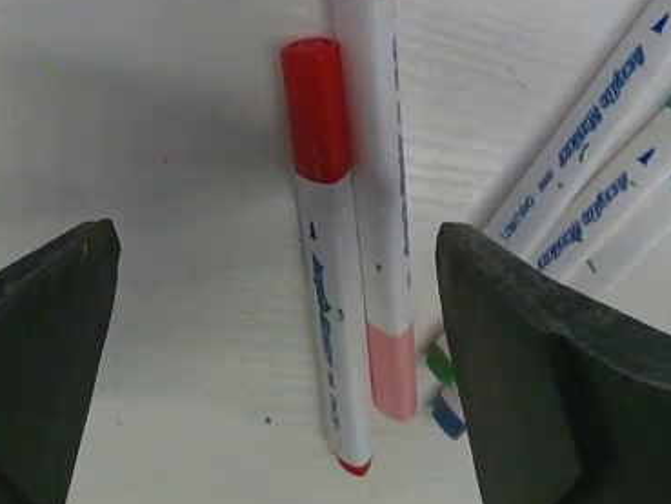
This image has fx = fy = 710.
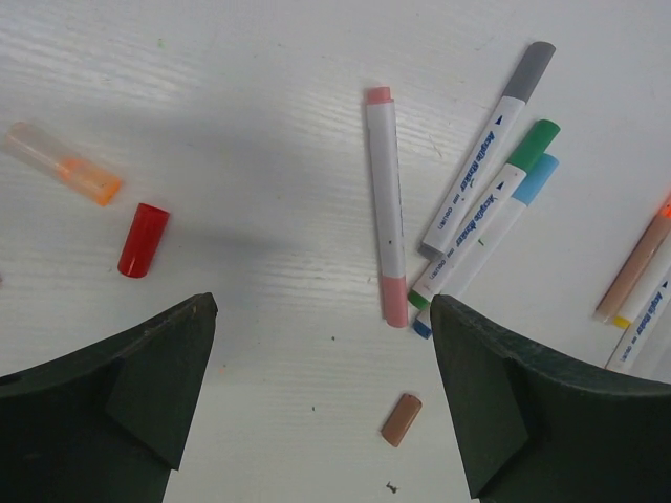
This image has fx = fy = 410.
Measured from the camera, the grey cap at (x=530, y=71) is 20.5 centimetres away.
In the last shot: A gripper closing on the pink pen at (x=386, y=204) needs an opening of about 1.3 centimetres.
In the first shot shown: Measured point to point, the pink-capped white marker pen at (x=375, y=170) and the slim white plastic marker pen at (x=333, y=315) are 4.1 centimetres apart.
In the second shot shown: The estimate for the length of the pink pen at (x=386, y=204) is 12.2 centimetres.
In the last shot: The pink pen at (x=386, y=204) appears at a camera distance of 20.5 centimetres.
